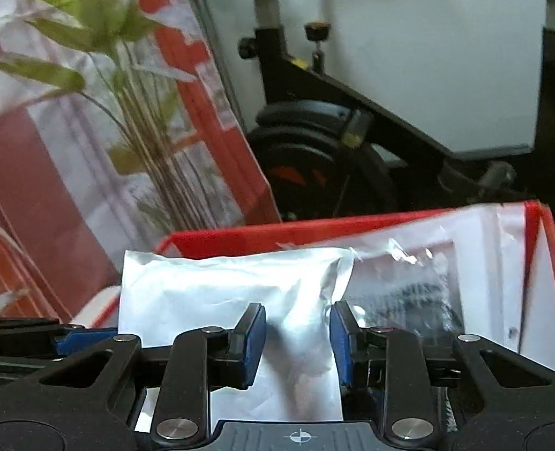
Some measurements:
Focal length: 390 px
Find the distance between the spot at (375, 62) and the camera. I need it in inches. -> About 38.6 in.
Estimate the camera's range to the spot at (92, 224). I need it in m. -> About 0.592 m.
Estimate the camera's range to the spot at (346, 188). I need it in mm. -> About 888 mm.
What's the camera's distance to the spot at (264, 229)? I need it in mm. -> About 307 mm.
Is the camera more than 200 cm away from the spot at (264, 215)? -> No.
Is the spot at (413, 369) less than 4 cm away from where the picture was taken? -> No.
